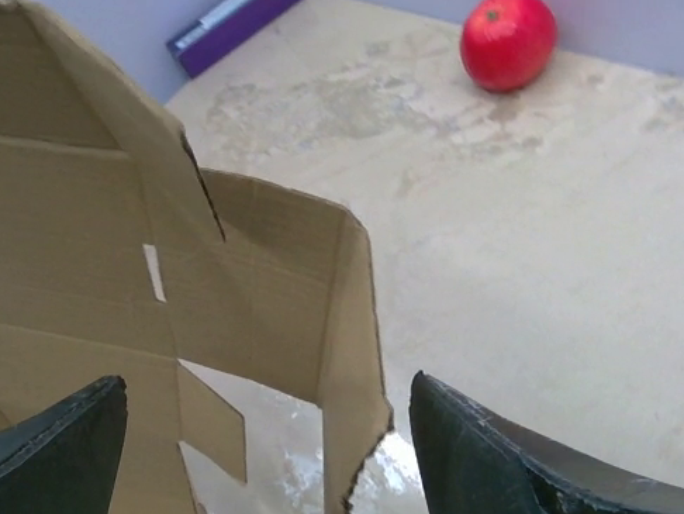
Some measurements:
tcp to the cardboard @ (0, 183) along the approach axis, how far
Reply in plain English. Moving straight along its axis, the tool tip reaches the level of the cardboard after 2.4 inches.
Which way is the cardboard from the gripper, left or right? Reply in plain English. Measured against the claw, the cardboard lies left.
